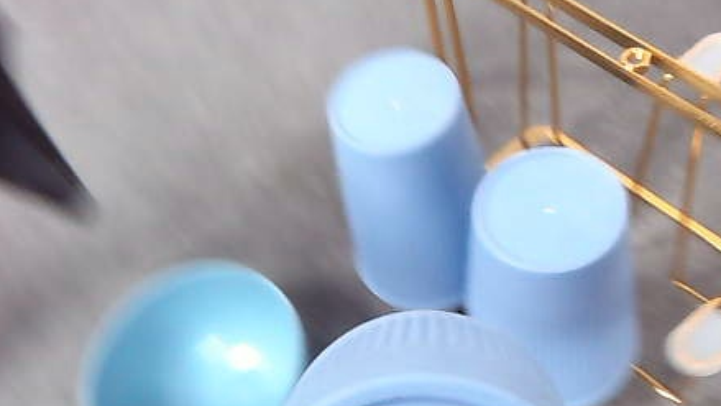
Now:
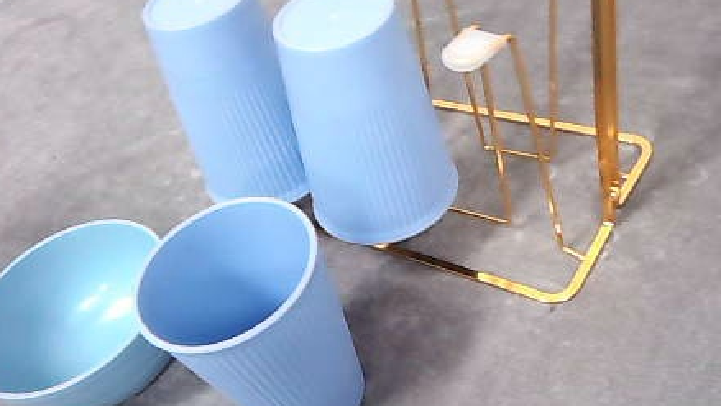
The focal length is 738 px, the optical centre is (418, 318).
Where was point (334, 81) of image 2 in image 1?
[528, 296]
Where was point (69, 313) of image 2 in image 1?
[193, 351]
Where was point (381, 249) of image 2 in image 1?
hidden
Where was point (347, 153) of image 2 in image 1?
[520, 350]
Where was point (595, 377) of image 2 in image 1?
out of view
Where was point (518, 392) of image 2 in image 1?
out of view
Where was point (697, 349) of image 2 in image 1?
out of view
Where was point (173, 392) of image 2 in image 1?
out of view
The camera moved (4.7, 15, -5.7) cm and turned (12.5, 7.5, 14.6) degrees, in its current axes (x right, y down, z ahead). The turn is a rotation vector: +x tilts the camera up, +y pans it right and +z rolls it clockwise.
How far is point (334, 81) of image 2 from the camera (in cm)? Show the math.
In image 1: (528, 296)
Lens distortion: small
With the camera's turn undone = (528, 296) rotated by (-12.5, -7.5, -14.6) degrees = (444, 441)
Disparity in y = 441 - 81 = 360 px
Pixels from centre = 441 - 318 = 123 px
Depth = (focal length · move down - pixels from centre · move ahead) / disparity = (738 · 15 - 123 · (-5.7)) / 360 = (11070 - (-701.1)) / 360 = 11771.1 / 360 = 32.7 cm
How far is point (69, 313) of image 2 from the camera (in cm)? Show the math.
In image 1: (193, 351)
Lens distortion: small
With the camera's turn undone = (193, 351) rotated by (-12.5, -7.5, -14.6) degrees = (109, 596)
Disparity in y = 596 - 313 = 283 px
Pixels from centre = 596 - 318 = 278 px
Depth = (focal length · move down - pixels from centre · move ahead) / disparity = (738 · 15 - 278 · (-5.7)) / 283 = (11070 - (-1584.6)) / 283 = 12654.6 / 283 = 44.7 cm
